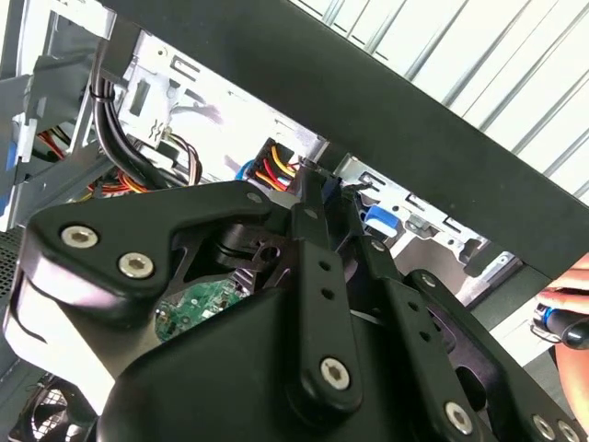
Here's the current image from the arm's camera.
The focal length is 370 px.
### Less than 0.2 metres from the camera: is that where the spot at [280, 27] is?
Yes.

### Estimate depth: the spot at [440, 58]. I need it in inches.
About 11.3 inches.

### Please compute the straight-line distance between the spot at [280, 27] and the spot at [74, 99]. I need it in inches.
I'd say 9.2 inches.

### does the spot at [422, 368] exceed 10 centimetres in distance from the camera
No.

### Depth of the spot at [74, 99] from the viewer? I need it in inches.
Around 11.3 inches.

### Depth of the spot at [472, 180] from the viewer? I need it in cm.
I'd estimate 15.3 centimetres.

